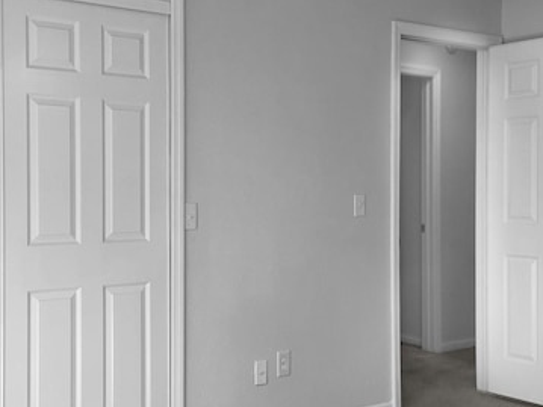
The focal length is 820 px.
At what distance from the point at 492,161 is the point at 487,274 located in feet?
2.20

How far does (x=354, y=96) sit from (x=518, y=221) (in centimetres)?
126

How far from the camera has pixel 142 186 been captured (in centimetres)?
355

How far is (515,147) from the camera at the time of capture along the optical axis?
15.6 ft

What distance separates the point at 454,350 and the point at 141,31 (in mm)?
3810

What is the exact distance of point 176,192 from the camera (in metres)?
3.62

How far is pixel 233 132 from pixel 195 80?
30cm

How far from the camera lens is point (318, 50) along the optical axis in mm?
4139

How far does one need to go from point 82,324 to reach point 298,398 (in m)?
1.24

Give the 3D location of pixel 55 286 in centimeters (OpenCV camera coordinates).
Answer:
(-88, 34, 331)

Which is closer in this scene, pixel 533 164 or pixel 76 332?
pixel 76 332

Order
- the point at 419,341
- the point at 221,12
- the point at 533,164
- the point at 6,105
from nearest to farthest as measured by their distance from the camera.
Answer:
1. the point at 6,105
2. the point at 221,12
3. the point at 533,164
4. the point at 419,341

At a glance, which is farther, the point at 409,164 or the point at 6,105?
the point at 409,164

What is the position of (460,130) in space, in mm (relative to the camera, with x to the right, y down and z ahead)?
(1434, -550, 6336)

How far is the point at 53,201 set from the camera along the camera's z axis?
10.9ft

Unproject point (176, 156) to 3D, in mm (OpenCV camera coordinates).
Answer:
(-419, -206, 3618)

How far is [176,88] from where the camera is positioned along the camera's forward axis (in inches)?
143

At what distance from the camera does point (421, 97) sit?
628 cm

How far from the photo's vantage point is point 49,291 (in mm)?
3302

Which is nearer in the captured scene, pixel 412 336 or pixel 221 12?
pixel 221 12

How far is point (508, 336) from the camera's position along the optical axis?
4.80 m

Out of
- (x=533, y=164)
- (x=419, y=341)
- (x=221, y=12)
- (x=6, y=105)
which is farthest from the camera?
(x=419, y=341)

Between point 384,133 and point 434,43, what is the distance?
25.7 inches
